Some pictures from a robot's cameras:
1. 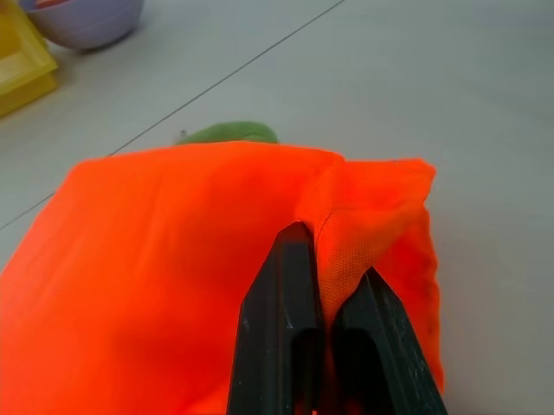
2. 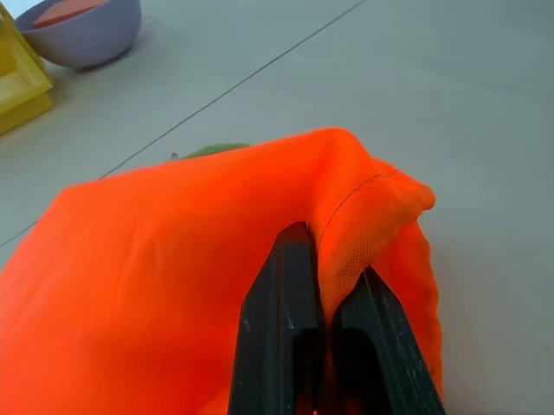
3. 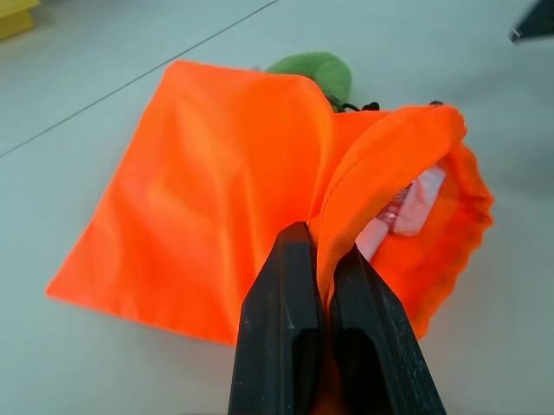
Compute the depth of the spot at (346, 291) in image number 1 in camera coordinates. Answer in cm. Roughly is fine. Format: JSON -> {"value_cm": 6}
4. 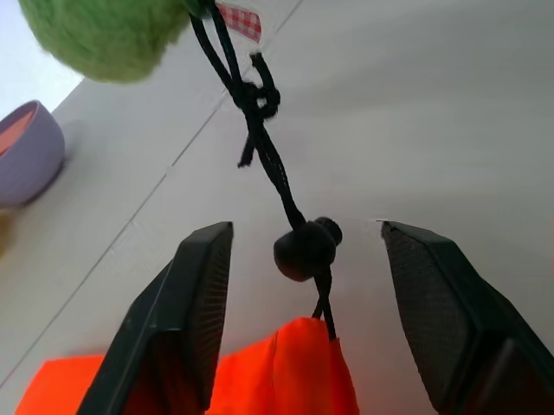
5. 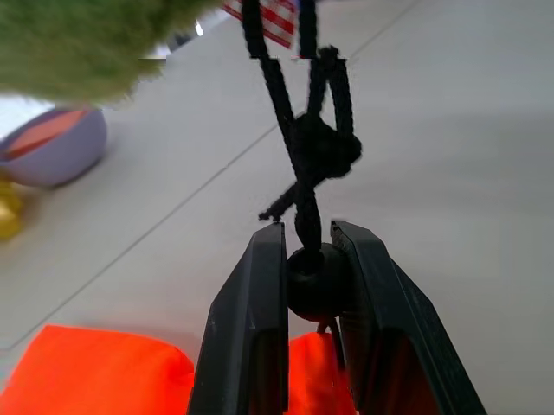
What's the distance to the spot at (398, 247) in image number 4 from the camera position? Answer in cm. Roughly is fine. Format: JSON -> {"value_cm": 9}
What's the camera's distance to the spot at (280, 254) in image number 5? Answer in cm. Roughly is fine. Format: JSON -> {"value_cm": 8}
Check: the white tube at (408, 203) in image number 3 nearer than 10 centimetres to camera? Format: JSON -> {"value": false}
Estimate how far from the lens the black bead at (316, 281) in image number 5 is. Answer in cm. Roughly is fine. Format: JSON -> {"value_cm": 8}
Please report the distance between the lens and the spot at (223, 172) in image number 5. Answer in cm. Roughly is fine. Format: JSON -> {"value_cm": 31}
